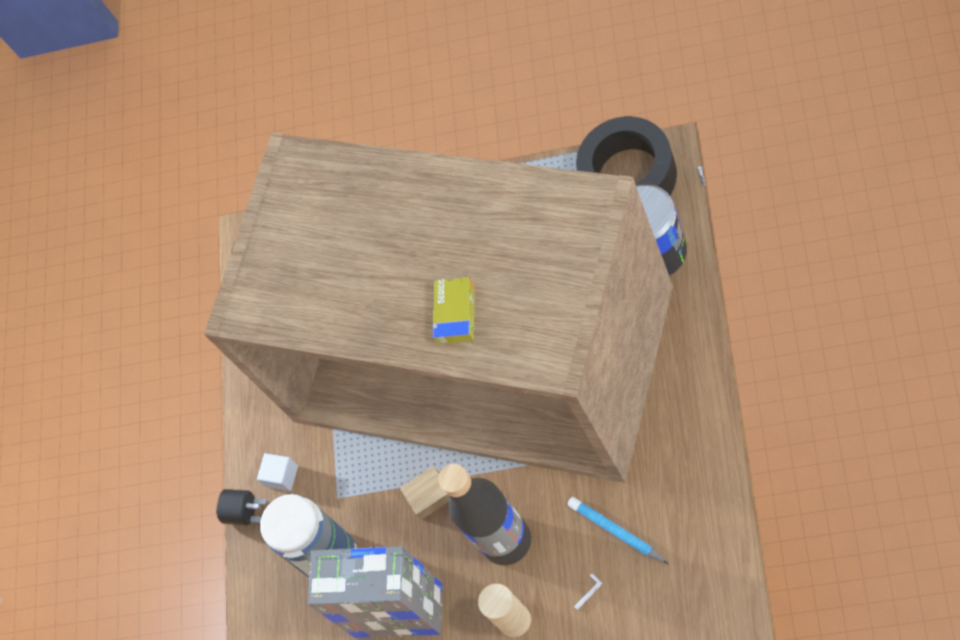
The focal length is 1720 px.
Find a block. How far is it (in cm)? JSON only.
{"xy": [425, 493], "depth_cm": 197.5}
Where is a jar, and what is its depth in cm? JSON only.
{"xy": [301, 531], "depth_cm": 185.8}
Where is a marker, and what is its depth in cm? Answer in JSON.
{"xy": [614, 529], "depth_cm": 191.2}
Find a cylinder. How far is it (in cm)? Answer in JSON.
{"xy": [504, 610], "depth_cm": 182.6}
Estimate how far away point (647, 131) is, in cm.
205.6
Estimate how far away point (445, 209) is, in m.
1.813
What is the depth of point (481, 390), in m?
2.015
